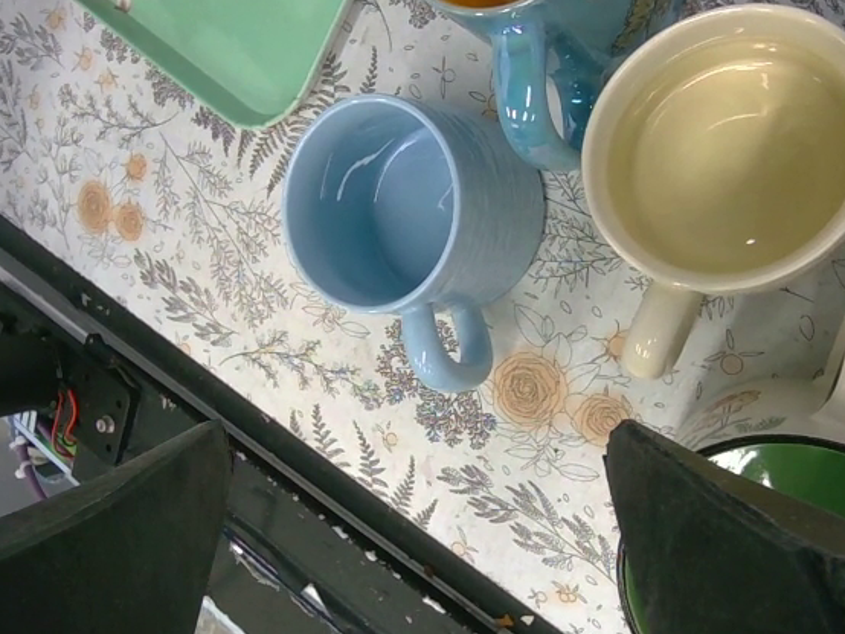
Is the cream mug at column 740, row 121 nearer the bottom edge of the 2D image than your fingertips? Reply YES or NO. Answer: NO
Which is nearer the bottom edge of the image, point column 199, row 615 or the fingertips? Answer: point column 199, row 615
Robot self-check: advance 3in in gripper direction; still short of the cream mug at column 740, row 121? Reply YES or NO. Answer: YES
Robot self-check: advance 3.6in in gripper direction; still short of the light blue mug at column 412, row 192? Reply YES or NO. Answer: YES
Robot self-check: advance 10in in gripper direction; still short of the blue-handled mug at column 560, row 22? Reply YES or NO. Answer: NO
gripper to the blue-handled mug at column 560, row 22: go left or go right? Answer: right
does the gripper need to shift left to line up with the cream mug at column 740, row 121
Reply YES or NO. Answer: NO
